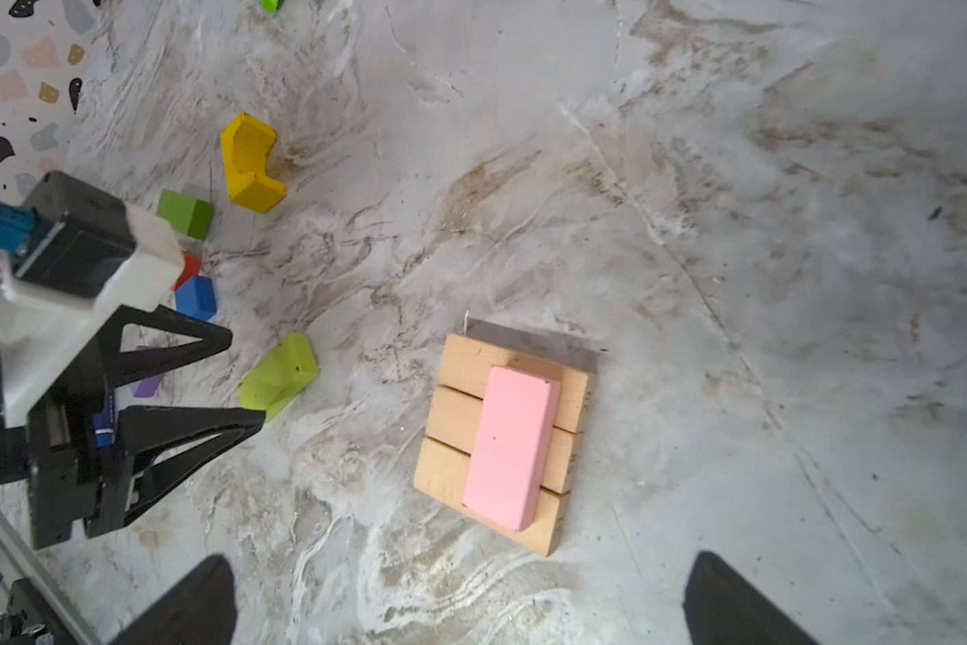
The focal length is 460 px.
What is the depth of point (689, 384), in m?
0.190
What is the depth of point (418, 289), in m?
0.267
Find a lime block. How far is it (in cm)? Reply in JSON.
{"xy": [280, 374], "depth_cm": 29.6}
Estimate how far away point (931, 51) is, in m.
0.164
